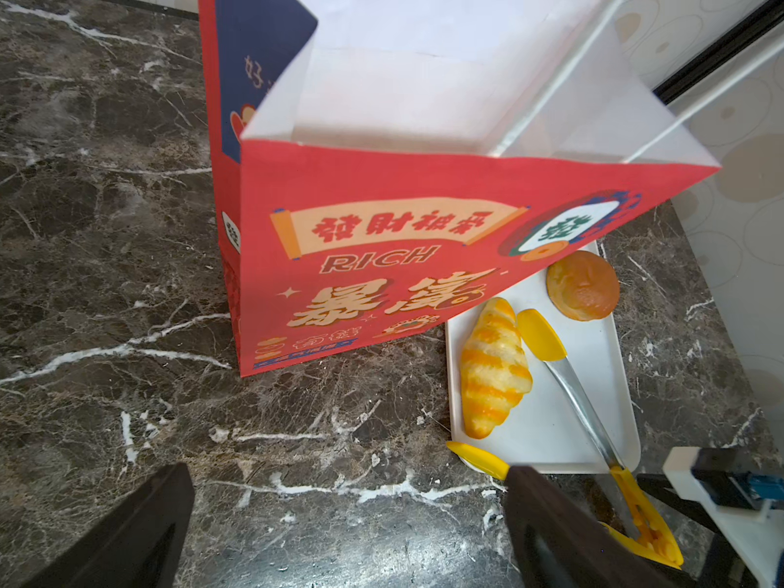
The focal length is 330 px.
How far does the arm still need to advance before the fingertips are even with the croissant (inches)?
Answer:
8.2 inches
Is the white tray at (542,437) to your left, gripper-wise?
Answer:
no
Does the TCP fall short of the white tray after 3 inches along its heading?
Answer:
yes
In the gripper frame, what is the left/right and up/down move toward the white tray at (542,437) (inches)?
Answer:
right by 9.2 inches, down by 9.2 inches
